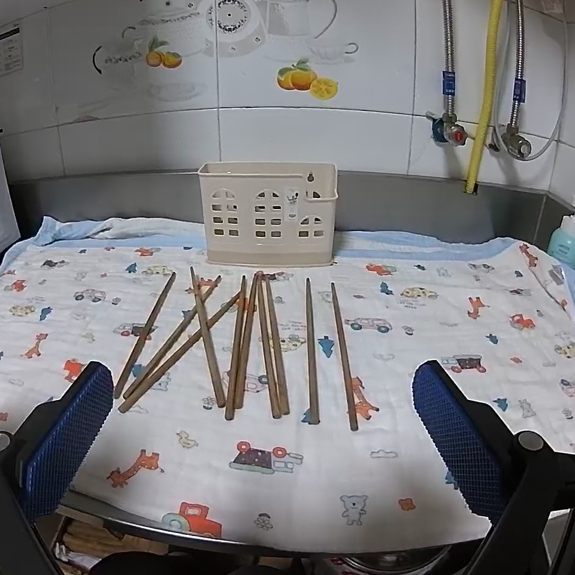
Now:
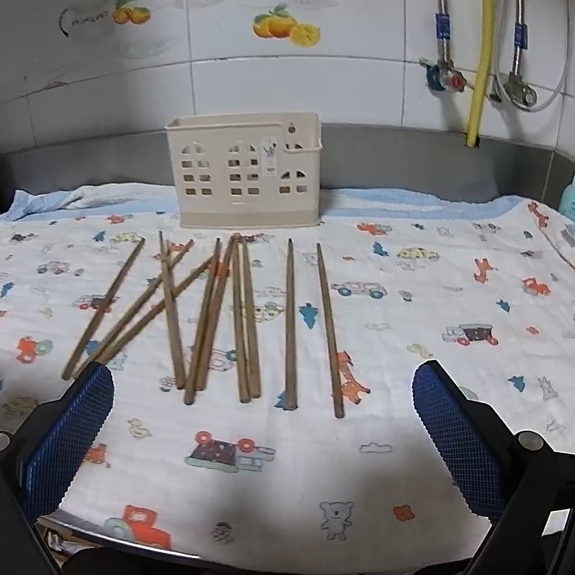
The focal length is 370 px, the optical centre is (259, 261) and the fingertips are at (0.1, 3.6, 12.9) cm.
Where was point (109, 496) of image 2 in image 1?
[165, 495]
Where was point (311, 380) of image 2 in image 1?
[330, 400]
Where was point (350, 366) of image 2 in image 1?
[361, 389]
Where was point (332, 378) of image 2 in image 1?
[347, 398]
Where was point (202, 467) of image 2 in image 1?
[243, 470]
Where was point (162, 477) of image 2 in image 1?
[210, 479]
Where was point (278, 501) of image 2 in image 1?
[307, 496]
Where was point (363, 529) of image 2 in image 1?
[375, 517]
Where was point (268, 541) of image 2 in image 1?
[300, 526]
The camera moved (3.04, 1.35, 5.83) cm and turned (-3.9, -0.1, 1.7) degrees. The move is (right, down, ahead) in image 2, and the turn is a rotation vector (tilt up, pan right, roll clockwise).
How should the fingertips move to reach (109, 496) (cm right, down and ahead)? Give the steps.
Match in image 1: (165, 495)
Lens distortion: too large to triangulate
Depth by eye ≈ 19.0 cm
Right of the camera ≈ -9.7 cm
Down from the camera ≈ 15.3 cm
From the fingertips = (right, down, depth) − fingertips = (-9.7, 15.3, 19.0) − (0.1, 3.6, 12.9) = (-9.8, 11.7, 6.1) cm
Between the fingers? no
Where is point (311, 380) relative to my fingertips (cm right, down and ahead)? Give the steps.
Match in image 1: (330, 400)
Lens distortion: too large to triangulate
Depth by eye ≈ 27.4 cm
Right of the camera ≈ 4.0 cm
Down from the camera ≈ 9.2 cm
From the fingertips = (right, down, depth) − fingertips = (4.0, 9.2, 27.4) − (0.1, 3.6, 12.9) = (3.9, 5.6, 14.5) cm
Between the fingers? no
